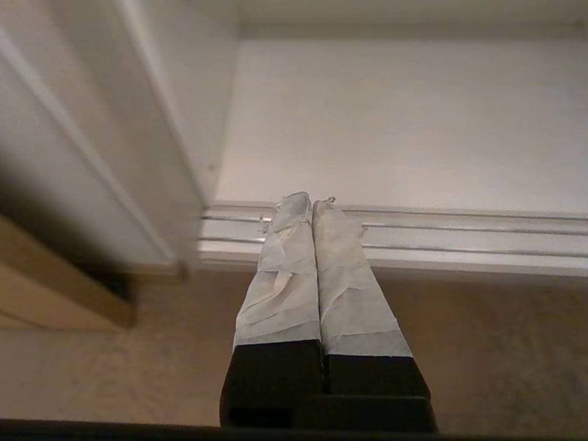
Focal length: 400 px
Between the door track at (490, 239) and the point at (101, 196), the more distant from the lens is the door track at (490, 239).
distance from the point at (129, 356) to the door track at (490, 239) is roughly 638 millimeters
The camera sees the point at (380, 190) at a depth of 707 millimeters.
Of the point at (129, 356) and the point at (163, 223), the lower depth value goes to the point at (163, 223).
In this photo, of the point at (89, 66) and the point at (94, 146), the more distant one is the point at (94, 146).
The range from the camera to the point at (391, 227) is 687 millimeters.
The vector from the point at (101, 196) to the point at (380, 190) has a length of 453 millimeters.
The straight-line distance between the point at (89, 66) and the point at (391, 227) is 517 millimeters.
